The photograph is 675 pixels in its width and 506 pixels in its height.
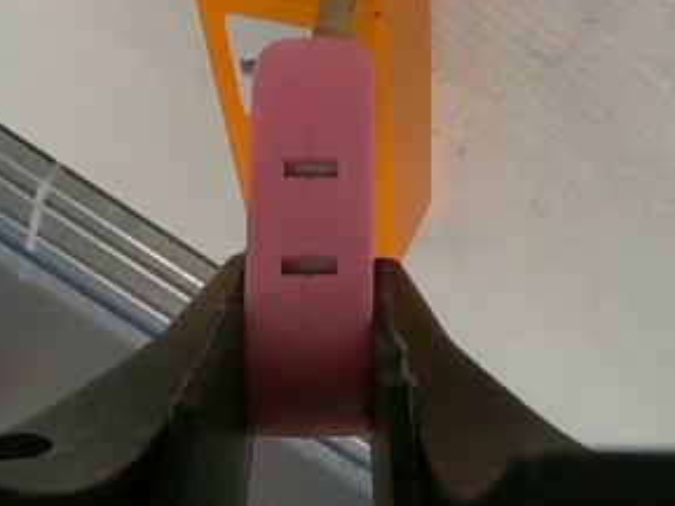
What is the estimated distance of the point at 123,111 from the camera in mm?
320

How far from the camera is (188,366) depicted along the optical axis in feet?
0.320

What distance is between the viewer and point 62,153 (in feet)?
1.170

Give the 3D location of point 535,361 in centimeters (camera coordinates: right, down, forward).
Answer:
(7.2, 3.9, 33.7)

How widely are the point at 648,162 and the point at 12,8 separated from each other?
20.8 cm

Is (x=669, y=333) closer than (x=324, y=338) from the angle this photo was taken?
No

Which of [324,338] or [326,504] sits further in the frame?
[326,504]

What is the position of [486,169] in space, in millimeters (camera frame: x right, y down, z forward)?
(44, -25, 269)

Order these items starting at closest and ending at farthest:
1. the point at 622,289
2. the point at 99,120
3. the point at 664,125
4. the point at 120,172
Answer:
the point at 664,125 → the point at 622,289 → the point at 99,120 → the point at 120,172

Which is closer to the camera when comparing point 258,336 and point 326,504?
point 258,336

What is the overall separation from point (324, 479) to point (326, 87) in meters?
0.409

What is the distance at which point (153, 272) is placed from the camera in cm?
40.6

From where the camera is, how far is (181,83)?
0.970 ft

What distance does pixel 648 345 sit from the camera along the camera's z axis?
30.3cm

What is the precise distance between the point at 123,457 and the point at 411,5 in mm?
167

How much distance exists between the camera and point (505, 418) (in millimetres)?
84

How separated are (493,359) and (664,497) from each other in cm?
31.8

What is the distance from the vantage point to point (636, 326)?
0.977 feet

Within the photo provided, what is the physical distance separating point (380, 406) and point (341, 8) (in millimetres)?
80

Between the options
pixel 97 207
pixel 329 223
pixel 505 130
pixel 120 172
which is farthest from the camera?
pixel 97 207

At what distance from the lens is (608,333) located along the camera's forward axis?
307 millimetres

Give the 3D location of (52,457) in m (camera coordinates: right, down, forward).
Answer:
(-0.022, 0.015, 0.072)

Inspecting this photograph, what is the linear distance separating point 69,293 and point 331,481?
0.172 metres
